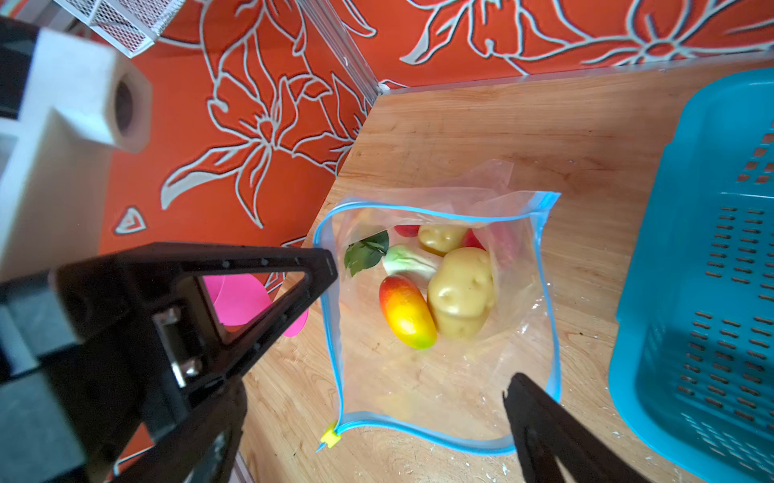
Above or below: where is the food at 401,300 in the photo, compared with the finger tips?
Above
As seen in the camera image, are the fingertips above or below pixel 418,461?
Above
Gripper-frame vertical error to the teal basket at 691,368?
Down: 10.9 cm
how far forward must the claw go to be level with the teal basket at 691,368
9.0 cm
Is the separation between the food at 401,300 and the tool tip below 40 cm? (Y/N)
Y
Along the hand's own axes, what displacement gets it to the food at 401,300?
Right: 2.7 cm; down: 9.5 cm; forward: 15.6 cm
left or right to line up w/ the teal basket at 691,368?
Right
